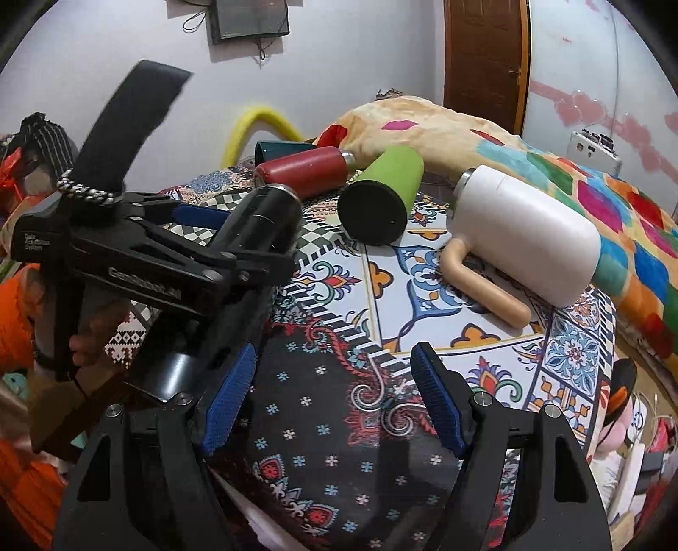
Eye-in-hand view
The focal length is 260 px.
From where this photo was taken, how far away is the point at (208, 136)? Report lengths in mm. 1032 millimetres
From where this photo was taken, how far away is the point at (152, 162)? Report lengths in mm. 911 millimetres
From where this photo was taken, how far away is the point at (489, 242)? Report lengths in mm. 184 millimetres
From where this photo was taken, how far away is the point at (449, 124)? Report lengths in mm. 549 millimetres
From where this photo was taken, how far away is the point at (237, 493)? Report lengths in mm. 101 millimetres
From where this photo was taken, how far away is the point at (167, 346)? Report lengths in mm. 98 millimetres
